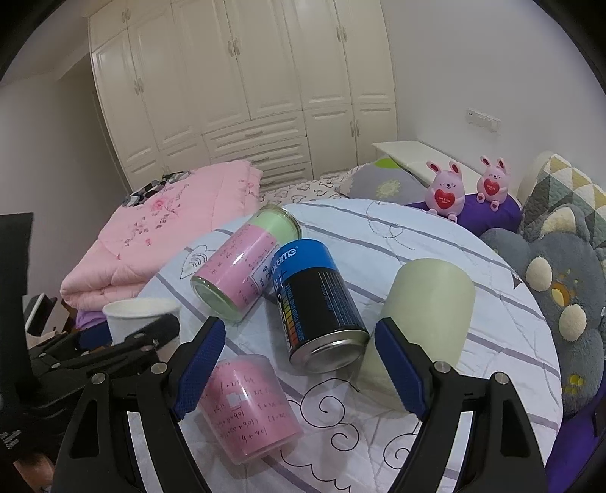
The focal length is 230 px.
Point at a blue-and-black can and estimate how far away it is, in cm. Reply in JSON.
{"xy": [325, 331], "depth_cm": 15.2}
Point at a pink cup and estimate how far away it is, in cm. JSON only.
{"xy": [249, 415], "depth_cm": 11.7}
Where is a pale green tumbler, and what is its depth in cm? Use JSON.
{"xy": [430, 302], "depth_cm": 14.1}
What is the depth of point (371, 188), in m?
1.04
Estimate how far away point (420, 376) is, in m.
0.07
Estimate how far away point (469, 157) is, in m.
0.97
